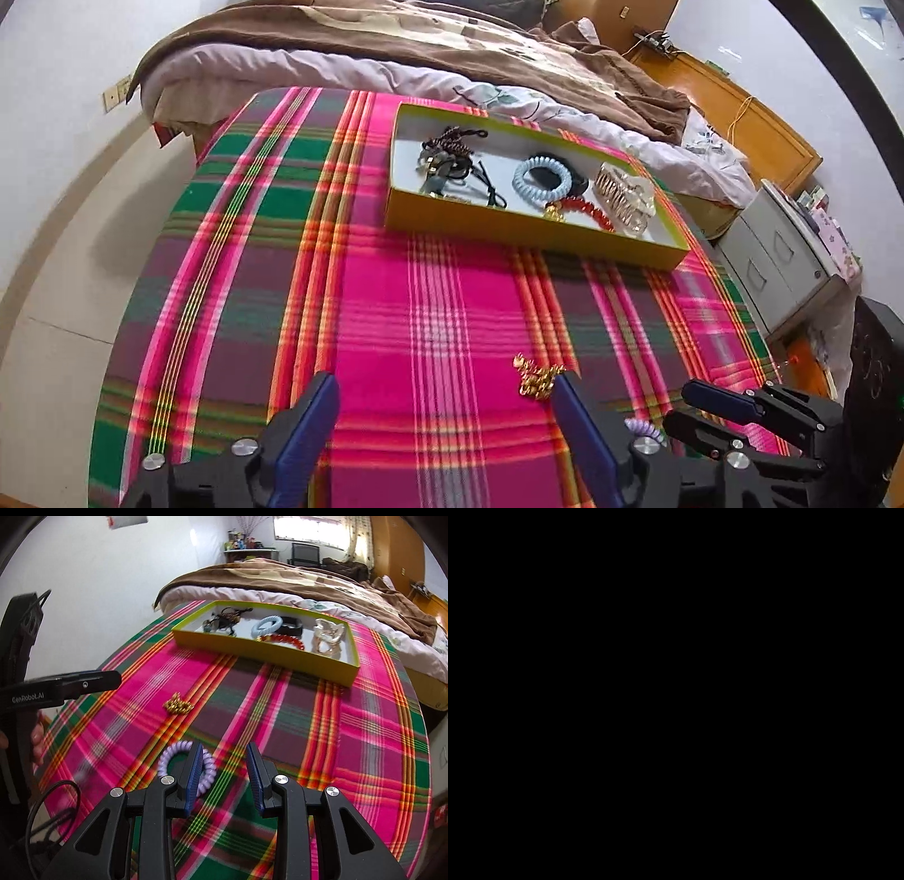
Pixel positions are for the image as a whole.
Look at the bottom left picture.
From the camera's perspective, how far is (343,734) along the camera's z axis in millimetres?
139

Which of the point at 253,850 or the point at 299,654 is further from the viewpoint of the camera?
the point at 299,654

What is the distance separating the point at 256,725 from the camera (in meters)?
0.163

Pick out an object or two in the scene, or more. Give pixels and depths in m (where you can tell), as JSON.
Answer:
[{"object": "lilac spiral hair tie", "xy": [210, 770]}, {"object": "red bead bracelet", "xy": [286, 639]}, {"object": "light blue coil tie", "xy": [267, 626]}, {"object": "yellow-green tray", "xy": [252, 648], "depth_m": 0.210}]

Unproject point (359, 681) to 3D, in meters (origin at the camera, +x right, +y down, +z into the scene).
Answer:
(0.186, -0.030, 0.179)

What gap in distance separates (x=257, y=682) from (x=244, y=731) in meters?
0.067

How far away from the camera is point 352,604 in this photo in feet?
1.743

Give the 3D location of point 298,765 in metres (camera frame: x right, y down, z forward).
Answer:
(0.065, 0.052, 0.131)

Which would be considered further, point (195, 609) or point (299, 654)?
point (195, 609)

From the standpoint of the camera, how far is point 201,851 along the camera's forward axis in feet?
0.311

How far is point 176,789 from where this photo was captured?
76 mm

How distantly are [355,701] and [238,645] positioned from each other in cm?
16.6

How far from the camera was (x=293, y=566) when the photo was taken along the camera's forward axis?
4.389 ft

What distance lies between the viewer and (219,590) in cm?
65.6

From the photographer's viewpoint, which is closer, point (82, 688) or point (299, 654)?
point (82, 688)

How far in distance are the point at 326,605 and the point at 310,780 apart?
67.0 cm

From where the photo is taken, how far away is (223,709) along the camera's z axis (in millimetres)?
181

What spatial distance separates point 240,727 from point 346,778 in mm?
115
